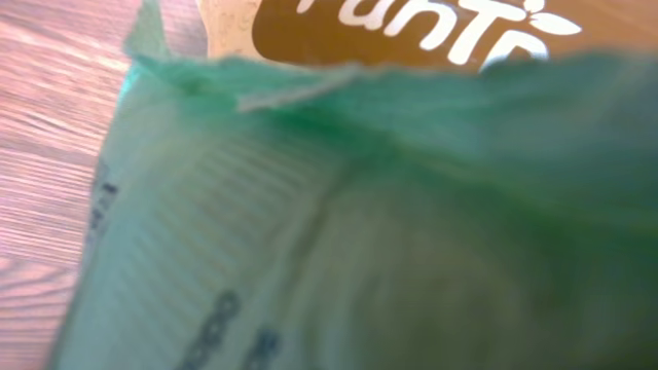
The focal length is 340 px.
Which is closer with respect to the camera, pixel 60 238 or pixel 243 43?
pixel 243 43

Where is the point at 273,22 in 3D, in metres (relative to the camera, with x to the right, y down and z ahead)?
(-0.035, -0.102, 0.207)

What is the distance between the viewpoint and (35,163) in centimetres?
21.6

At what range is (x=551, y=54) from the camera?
23.3 cm

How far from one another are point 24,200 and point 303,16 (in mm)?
223

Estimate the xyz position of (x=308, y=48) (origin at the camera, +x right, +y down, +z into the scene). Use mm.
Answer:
(-14, -88, 214)

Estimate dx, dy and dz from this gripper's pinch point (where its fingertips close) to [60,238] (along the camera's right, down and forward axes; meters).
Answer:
(-0.191, 0.004, 0.139)

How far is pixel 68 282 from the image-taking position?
246 millimetres

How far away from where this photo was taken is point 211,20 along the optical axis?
0.660 feet

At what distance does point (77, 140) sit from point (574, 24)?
0.342m

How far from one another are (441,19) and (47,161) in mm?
274

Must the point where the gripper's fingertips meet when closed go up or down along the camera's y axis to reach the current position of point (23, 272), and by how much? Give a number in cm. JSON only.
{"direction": "down", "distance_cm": 2.9}

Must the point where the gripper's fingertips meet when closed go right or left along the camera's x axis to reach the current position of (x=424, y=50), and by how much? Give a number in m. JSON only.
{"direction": "right", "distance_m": 0.063}

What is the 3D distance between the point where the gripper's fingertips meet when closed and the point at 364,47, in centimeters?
17.5

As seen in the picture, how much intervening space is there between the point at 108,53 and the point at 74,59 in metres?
0.020

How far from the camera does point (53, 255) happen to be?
0.238 m

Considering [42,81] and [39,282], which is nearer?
[42,81]

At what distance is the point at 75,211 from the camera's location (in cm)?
22.9

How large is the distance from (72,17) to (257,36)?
106mm

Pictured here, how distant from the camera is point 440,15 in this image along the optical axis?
0.217 metres

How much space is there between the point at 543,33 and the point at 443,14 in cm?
7.3

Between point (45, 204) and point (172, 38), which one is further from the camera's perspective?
point (45, 204)

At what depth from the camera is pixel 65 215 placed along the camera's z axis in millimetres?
229

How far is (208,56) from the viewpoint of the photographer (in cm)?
20.8

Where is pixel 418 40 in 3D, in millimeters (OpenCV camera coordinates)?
(58, -96, 219)
